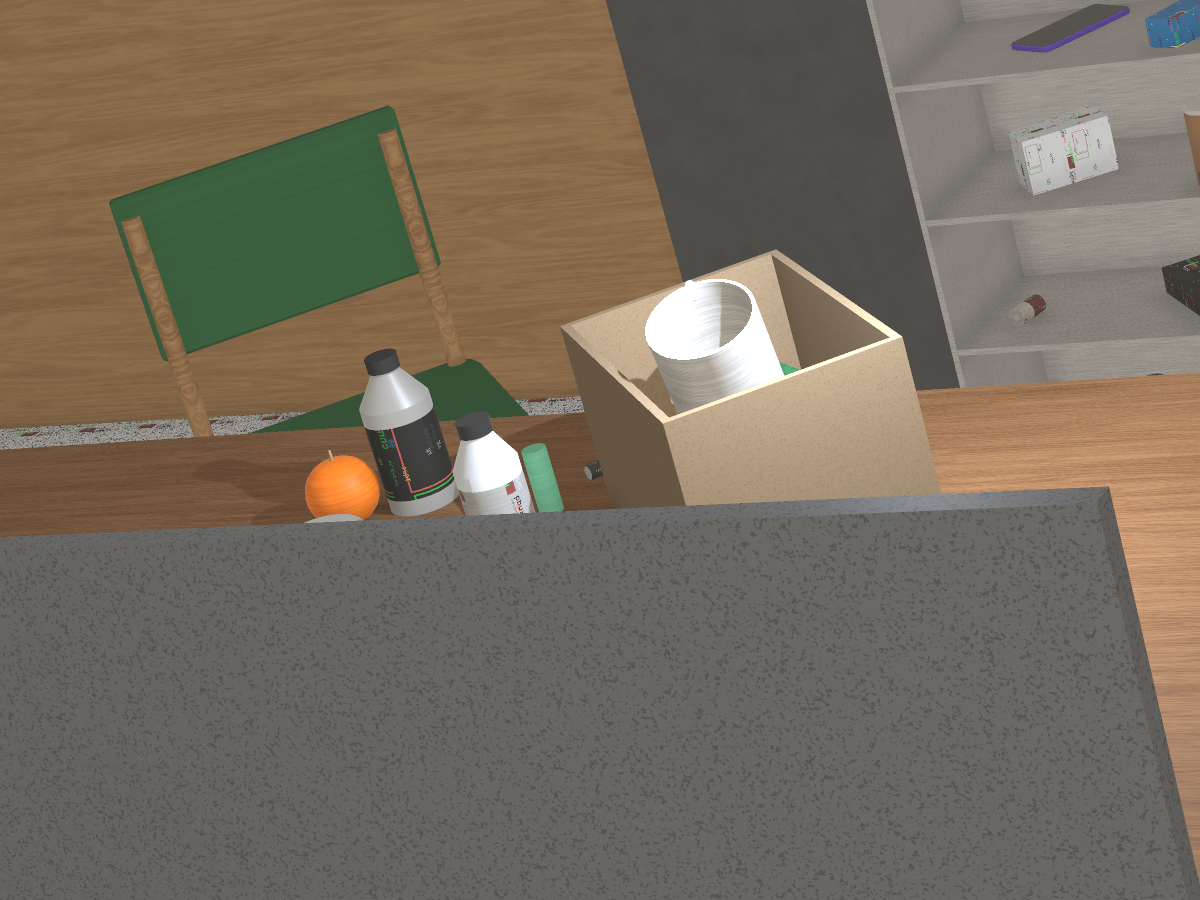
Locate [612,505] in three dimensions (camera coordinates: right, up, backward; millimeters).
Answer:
(11, -48, -2722)

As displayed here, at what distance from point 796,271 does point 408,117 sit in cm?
300.6

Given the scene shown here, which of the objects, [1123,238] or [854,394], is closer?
[854,394]

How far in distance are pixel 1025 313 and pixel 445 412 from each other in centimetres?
81.2

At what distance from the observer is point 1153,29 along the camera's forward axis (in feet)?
13.047

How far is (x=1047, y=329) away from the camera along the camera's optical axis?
4255mm

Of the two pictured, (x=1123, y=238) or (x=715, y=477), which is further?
(x=1123, y=238)

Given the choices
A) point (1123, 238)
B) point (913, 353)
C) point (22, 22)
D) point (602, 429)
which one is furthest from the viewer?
point (22, 22)

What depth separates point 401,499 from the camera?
282.3 cm

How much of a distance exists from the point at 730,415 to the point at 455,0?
10.211ft

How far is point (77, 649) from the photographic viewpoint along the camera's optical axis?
6.617 ft

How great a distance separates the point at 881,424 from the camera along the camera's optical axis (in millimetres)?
2439

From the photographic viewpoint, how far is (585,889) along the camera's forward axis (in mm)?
1911

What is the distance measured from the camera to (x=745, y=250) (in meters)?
5.104

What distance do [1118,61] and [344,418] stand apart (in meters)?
1.218

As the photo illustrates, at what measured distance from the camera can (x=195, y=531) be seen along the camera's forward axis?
1945 millimetres

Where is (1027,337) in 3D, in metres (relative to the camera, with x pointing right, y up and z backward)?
(0.578, 0.152, -4.248)
